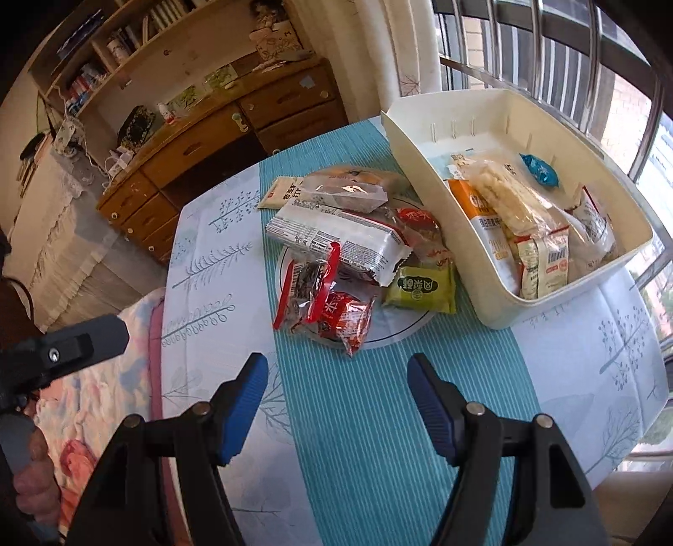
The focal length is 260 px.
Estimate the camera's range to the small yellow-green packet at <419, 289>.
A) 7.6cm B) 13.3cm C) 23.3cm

C) 23.3cm

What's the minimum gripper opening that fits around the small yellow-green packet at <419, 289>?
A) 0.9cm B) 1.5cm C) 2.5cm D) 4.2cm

D) 4.2cm

